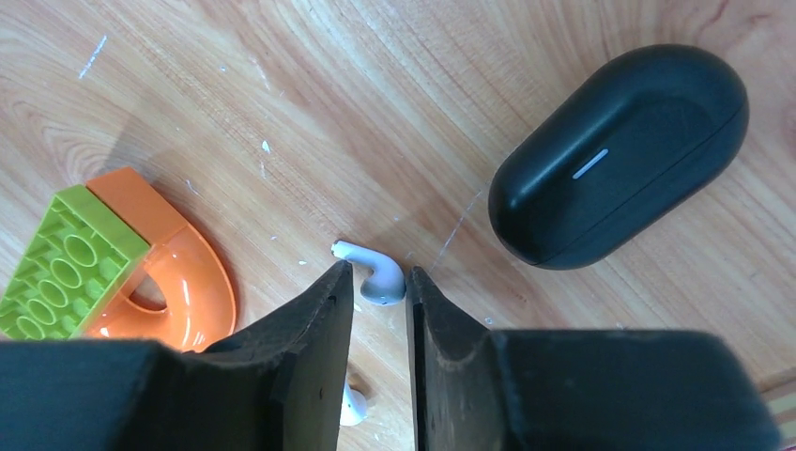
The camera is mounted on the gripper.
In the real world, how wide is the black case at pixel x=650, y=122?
3.8 centimeters.
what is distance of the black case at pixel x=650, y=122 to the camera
9.2 centimeters.
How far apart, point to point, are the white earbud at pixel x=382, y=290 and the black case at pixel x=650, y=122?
10.0 centimeters.
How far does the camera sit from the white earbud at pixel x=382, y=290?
15.2 centimeters.
